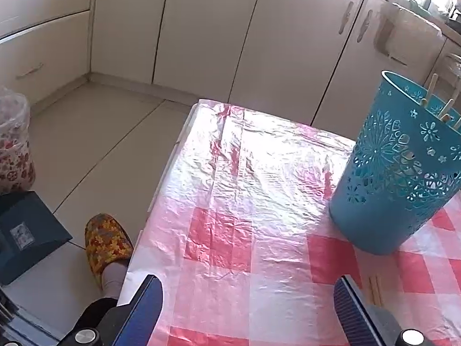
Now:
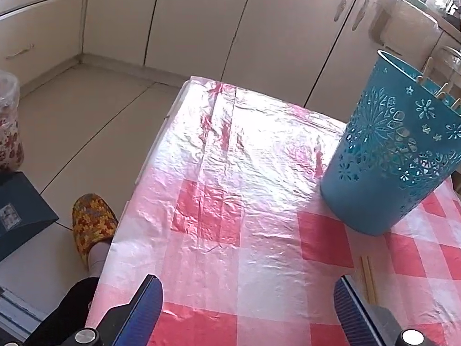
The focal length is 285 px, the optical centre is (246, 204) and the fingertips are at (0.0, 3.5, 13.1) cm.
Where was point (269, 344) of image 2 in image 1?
out of view
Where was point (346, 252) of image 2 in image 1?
[355, 273]
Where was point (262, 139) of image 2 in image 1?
[271, 162]
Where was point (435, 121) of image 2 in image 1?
[440, 143]
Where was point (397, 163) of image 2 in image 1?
[403, 186]
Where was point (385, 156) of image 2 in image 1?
[391, 178]
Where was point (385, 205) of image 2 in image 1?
[392, 225]
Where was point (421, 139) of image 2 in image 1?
[426, 161]
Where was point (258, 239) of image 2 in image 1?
[269, 265]
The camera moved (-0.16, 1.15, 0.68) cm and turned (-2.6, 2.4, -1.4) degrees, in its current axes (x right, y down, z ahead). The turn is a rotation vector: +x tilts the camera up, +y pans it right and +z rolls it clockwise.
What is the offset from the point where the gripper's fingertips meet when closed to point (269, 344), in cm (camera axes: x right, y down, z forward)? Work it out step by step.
Match in image 1: out of view, so can't triangulate
Estimated depth ≈ 16.9 cm
Right of the camera ≈ 1.5 cm
Down from the camera ≈ 9.1 cm
From the fingertips = (right, down, depth) − fingertips = (1.5, 9.1, 16.9) − (0.0, 3.5, 13.1) = (1.5, 5.6, 3.8) cm
Between the fingers? no
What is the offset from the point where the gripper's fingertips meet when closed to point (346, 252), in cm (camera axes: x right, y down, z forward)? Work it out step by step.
Match in image 1: (355, 273)
Lens distortion: too large to triangulate
Estimated depth ≈ 25.0 cm
Right of the camera ≈ 9.3 cm
Down from the camera ≈ 4.4 cm
From the fingertips = (right, down, depth) − fingertips = (9.3, 4.4, 25.0) − (0.0, 3.5, 13.1) = (9.3, 0.9, 11.9) cm
Between the fingers? no
